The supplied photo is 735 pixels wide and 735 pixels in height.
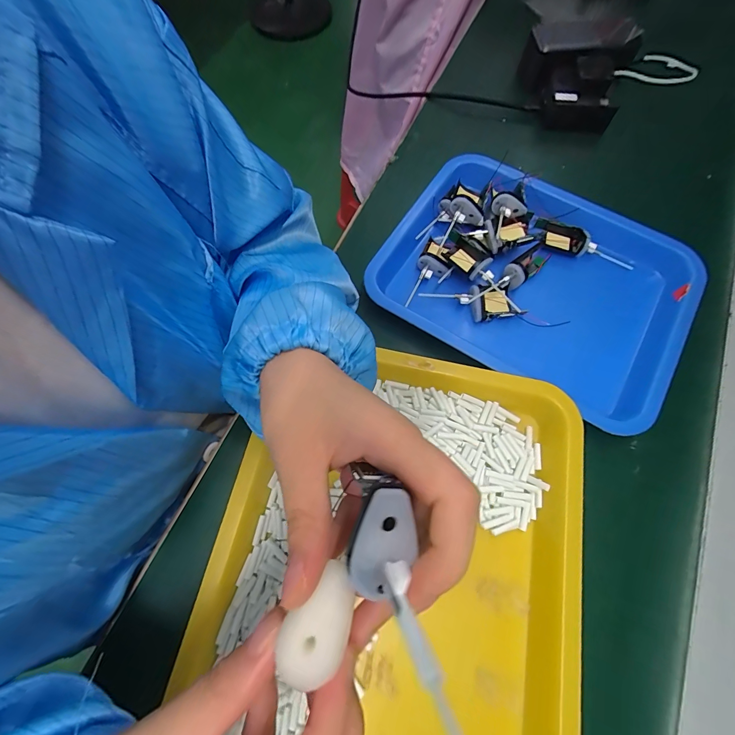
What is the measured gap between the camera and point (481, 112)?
1.510ft

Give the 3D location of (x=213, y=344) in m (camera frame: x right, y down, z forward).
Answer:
(-0.103, -0.016, 0.237)

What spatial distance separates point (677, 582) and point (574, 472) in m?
0.11

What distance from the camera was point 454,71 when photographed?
28.68 inches

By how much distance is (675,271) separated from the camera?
0.35 meters

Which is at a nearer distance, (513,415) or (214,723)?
(214,723)

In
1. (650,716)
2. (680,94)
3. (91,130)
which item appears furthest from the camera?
(680,94)

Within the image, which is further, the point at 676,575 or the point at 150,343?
the point at 676,575

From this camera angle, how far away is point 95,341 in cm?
16.6

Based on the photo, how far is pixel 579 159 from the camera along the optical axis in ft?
1.55

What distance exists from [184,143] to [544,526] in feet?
1.18

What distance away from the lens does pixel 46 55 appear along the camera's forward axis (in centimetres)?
12.8

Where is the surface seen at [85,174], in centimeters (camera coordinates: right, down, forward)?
(-12.3, -8.4, 15.3)

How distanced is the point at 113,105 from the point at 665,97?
0.59 m

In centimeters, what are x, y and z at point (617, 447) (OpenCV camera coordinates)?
(22.5, 7.2, 31.7)

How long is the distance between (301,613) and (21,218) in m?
0.17

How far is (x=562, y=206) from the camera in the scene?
14.95 inches

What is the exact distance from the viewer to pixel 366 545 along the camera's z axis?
11.4 cm

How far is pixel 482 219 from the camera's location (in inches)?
14.64

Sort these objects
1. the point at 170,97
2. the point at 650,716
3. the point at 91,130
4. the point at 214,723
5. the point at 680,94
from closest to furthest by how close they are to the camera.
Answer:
1. the point at 214,723
2. the point at 91,130
3. the point at 170,97
4. the point at 650,716
5. the point at 680,94

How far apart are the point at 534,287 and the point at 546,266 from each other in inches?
0.99

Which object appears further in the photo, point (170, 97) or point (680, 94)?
point (680, 94)

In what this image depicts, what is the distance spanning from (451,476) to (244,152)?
251 millimetres
